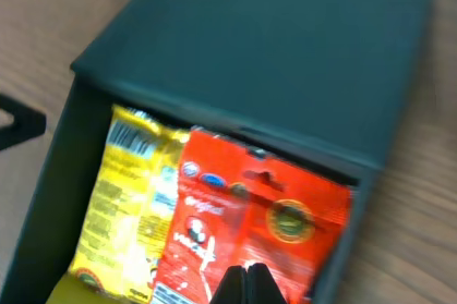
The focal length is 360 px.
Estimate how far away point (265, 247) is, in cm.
22.0
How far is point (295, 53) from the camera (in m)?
0.223
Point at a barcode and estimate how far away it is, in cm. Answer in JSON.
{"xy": [128, 136], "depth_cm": 25.9}
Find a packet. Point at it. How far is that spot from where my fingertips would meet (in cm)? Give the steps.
Where the fingertips would meet: pixel (241, 291), depth ≈ 9.5 cm
Packet: pixel (134, 191), depth ≈ 24.9 cm
Forward = object depth − fingertip depth = 24.9 − 9.5 = 15.4 cm
Right of the fingertips ≈ -7.5 cm
Down from the fingertips ≈ -1.4 cm
Total distance = √(forward² + right² + down²) = √(15.4² + (-7.5)² + (-1.4)²) = 17.2 cm
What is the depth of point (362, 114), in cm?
19.5
